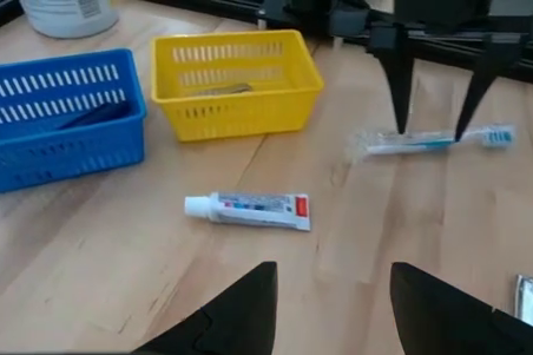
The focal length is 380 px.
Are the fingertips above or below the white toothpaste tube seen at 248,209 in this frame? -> Below.
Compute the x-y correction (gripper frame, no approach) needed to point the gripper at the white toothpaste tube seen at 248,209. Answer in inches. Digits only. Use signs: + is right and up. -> (-2.1, -1.7)
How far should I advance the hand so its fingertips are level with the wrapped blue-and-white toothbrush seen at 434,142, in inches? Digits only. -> 11.5
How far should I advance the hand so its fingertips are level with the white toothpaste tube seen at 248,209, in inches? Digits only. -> 7.5
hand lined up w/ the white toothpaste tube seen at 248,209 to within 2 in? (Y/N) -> N.
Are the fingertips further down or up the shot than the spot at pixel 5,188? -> Down.
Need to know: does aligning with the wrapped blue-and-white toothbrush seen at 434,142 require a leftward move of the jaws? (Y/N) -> N.
